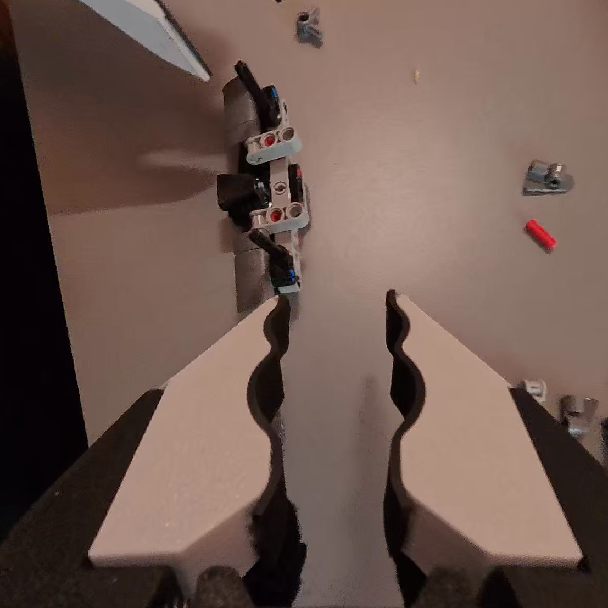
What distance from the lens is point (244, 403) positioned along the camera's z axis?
8.8cm

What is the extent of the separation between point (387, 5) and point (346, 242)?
133mm

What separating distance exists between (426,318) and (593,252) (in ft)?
0.42

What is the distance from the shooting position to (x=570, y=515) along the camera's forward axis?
62 millimetres

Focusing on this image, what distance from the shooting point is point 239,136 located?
0.659 ft

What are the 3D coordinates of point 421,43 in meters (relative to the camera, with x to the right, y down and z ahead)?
(0.061, -0.130, 0.232)

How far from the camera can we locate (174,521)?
0.216 feet

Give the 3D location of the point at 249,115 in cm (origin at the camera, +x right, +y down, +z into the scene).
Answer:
(-2.2, -7.9, 19.9)

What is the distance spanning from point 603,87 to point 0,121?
30.7 cm

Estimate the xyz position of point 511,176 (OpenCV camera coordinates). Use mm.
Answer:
(98, -59, 206)

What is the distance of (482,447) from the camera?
7.5 centimetres

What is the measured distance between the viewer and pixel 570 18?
0.23 metres

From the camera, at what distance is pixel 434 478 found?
0.07 meters

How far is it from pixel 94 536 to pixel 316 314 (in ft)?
0.45

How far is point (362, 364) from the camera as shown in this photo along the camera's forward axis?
0.18 metres

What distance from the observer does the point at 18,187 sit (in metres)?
0.23
